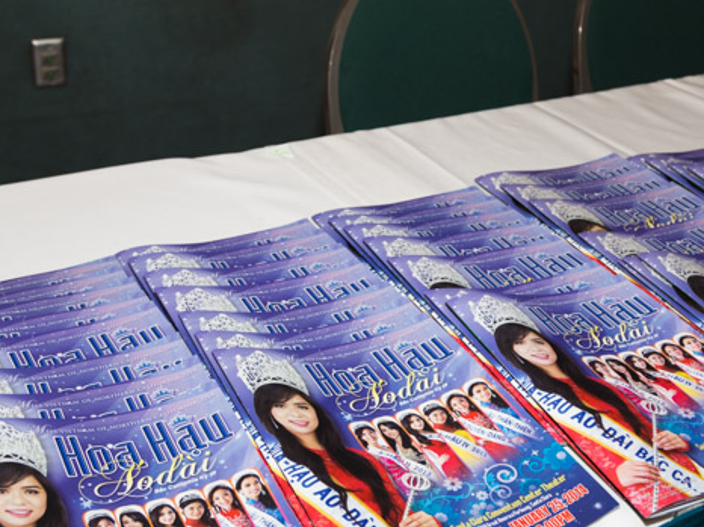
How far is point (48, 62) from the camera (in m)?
1.838
